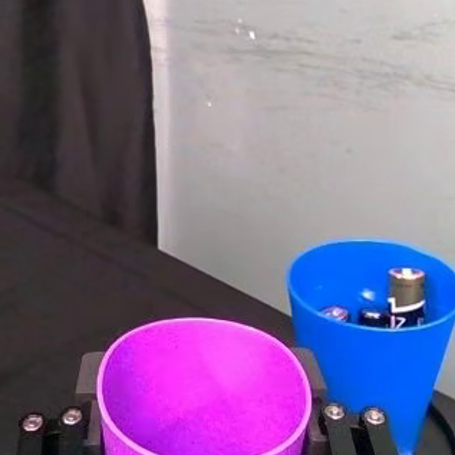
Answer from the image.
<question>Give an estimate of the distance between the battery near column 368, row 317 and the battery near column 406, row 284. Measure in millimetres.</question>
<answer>Approx. 26 mm.</answer>
